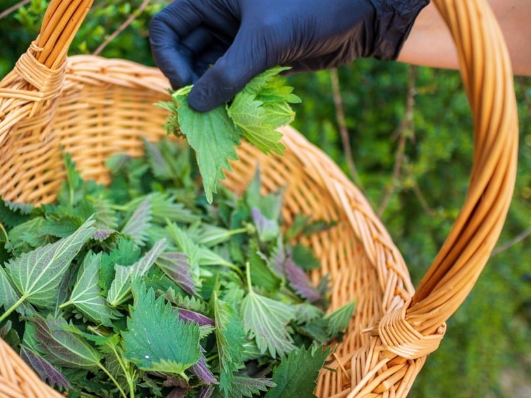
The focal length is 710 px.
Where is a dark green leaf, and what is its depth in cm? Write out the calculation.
Location: (151, 340)
Edges: (134, 286), (184, 376)
Size in the image = √((184 - 134)² + (376 - 286)²) = 103 px
Real size ≈ 6.3 cm
Depth = focal length · real size / size in the image = 710 · 6.3 / 103 = 43.4 cm
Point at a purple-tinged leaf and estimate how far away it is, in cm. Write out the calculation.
Location: (47, 267)
Edges: (21, 298), (93, 220)
Size in the image = √((93 - 21)² + (298 - 220)²) = 106 px
Real size ≈ 6.8 cm
Depth = focal length · real size / size in the image = 710 · 6.8 / 106 = 45.5 cm
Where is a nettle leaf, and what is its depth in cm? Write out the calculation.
Location: (209, 140)
Edges: (190, 86), (212, 201)
Size in the image = √((212 - 190)² + (201 - 86)²) = 117 px
Real size ≈ 7.8 cm
Depth = focal length · real size / size in the image = 710 · 7.8 / 117 = 47.3 cm
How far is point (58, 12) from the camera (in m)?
0.45
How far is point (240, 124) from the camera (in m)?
0.48
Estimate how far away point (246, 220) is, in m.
0.59
